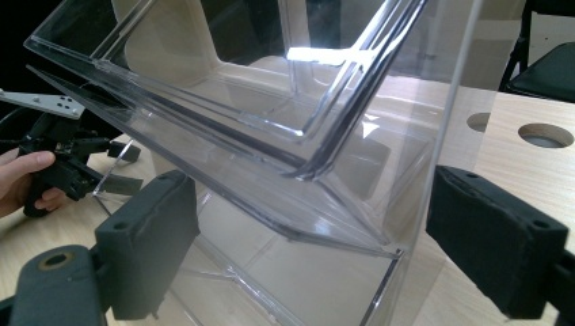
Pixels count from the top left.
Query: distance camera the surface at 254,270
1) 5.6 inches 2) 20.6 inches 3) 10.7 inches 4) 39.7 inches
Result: 3)
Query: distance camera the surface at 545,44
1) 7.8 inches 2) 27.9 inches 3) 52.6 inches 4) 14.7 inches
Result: 3)
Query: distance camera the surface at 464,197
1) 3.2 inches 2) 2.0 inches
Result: 1)
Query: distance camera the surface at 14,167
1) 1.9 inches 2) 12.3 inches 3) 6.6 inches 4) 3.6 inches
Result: 2)
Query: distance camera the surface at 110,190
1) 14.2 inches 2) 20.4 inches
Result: 1)
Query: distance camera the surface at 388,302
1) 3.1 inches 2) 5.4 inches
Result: 2)
